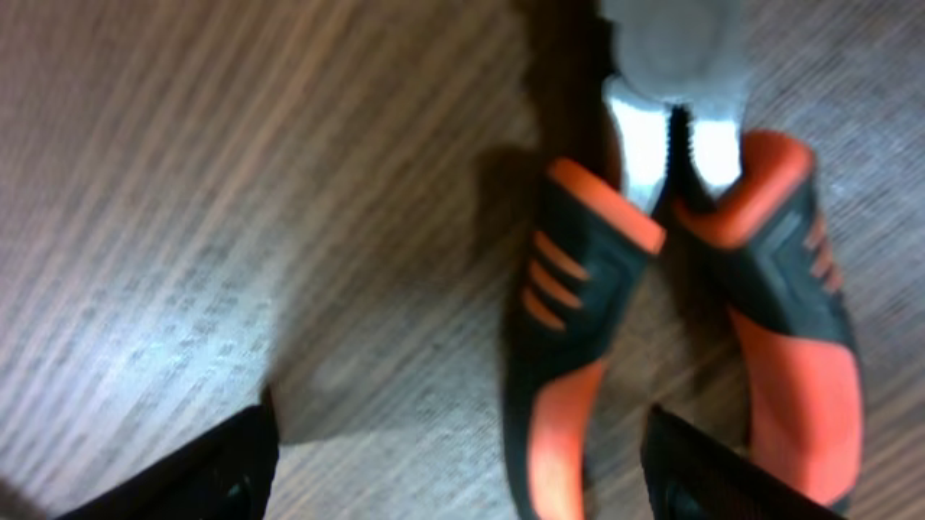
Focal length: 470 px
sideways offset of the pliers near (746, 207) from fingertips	4.1 centimeters to the right
